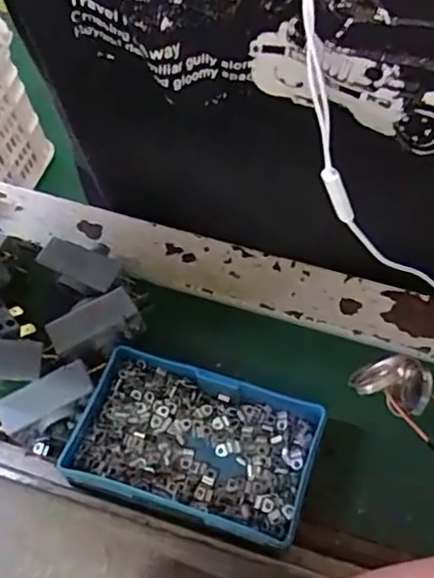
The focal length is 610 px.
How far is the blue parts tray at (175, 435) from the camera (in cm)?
30.6
